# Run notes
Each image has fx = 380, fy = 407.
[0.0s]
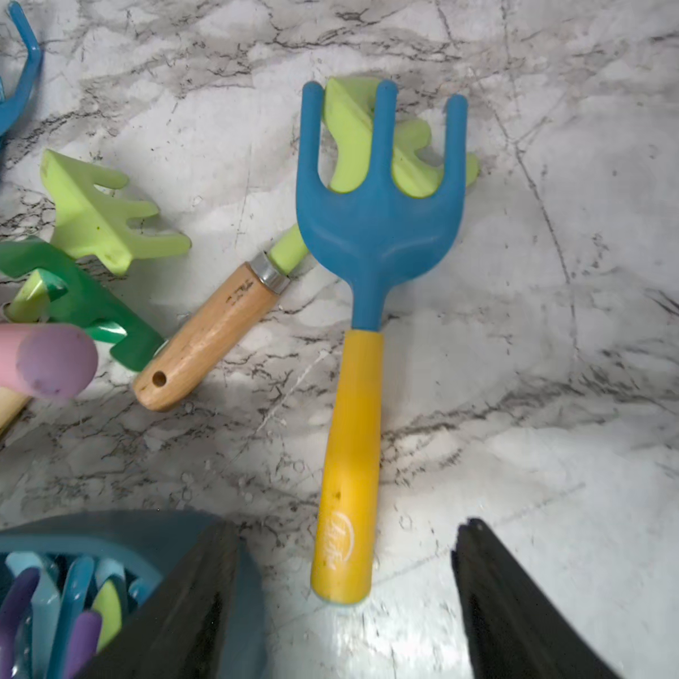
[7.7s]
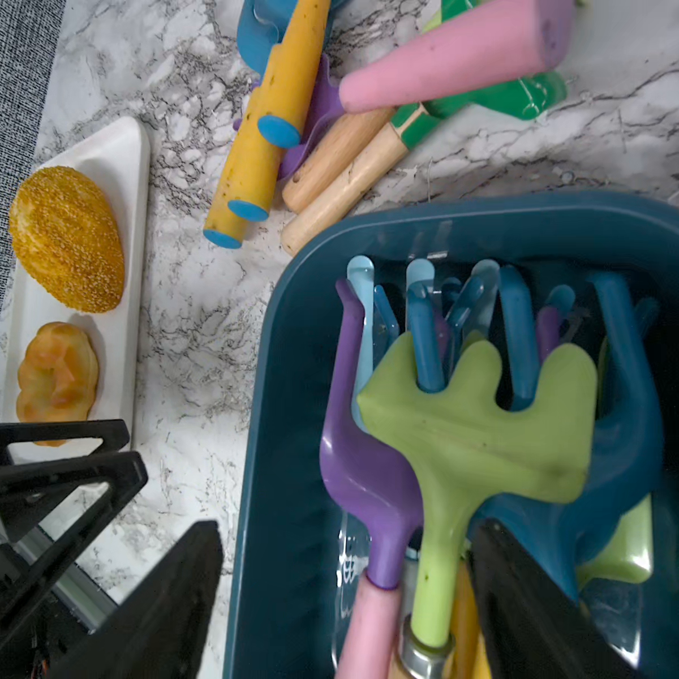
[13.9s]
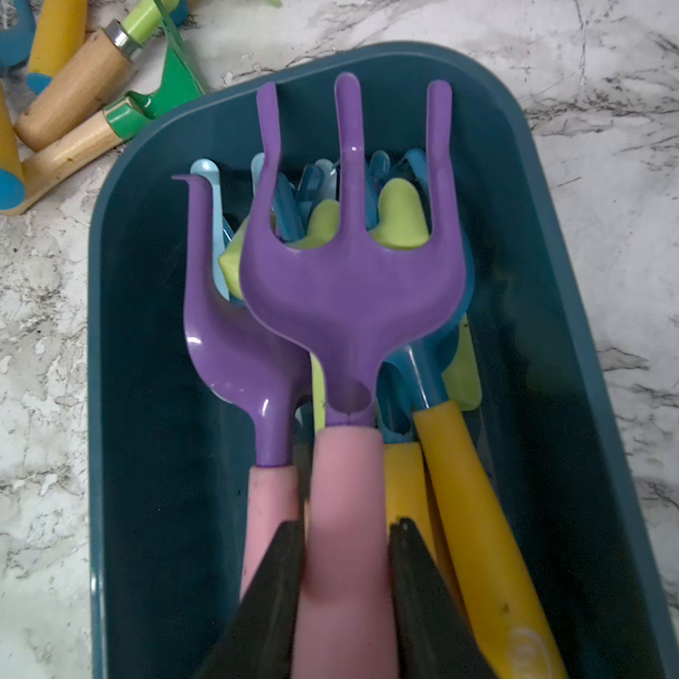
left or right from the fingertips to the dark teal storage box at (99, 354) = Left.
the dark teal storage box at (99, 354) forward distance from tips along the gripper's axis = 59 millimeters.
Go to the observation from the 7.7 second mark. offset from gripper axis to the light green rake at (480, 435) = Right by 40 millimeters; up by 10 millimeters.
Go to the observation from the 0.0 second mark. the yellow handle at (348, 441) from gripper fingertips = 60 millimeters.
